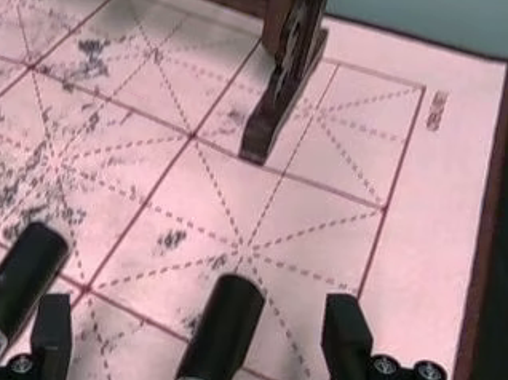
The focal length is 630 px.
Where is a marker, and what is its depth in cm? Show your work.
Pixel: (216, 350)
Opposite edges: (186, 353), (234, 374)
Size in pixels = sqrt((234 - 186)**2 + (374 - 353)**2) = 52 px
Real size ~ 1.8 cm
Depth = focal length * real size / size in pixels = 630 * 1.8 / 52 = 21.8 cm
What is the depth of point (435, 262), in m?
0.266
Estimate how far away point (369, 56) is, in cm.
37.2
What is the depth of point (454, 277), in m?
0.261
